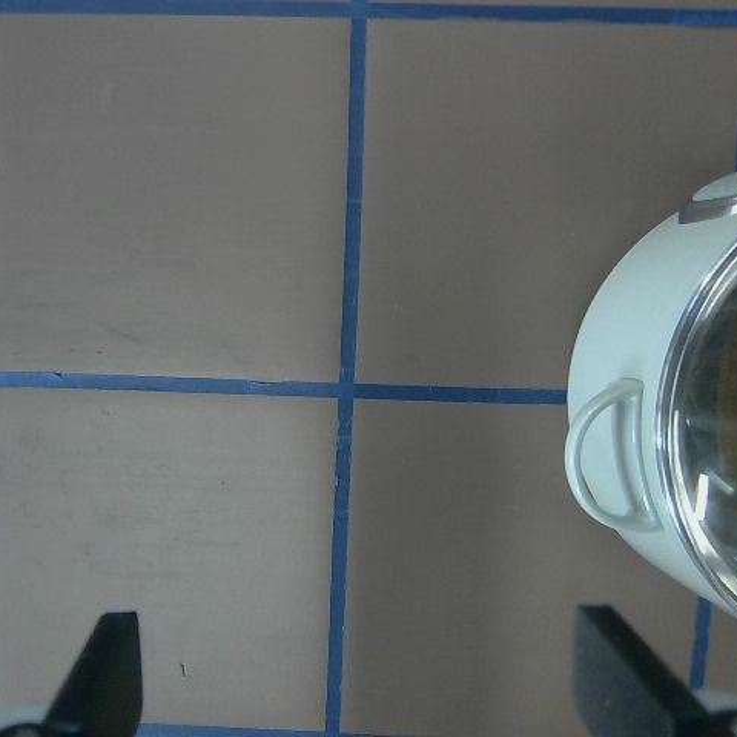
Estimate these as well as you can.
State whether the pot near (630, 353) appears left or right of the gripper.
A) left
B) right
-> B
Report the distance the pot near (630, 353) lies ahead of the fingertips along the gripper's heading.
A) 404 mm
B) 198 mm
C) 47 mm
D) 97 mm
-> B
